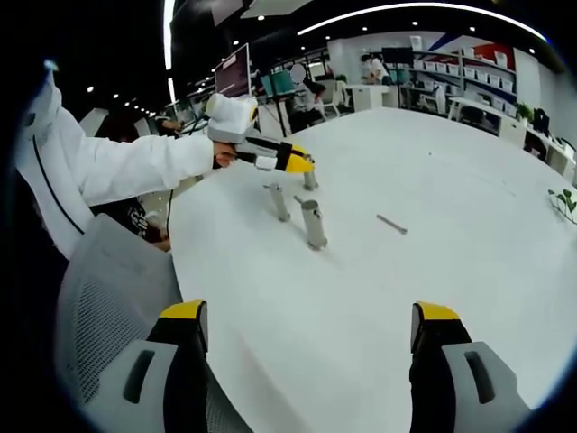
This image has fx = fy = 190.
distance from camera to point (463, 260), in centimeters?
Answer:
17.2 cm.
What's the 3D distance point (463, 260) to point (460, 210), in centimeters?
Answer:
10.4 cm.
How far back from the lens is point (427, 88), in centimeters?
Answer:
289.6 cm.
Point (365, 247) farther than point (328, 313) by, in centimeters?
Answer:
5.2 cm.
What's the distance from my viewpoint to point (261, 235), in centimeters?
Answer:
28.6 cm.
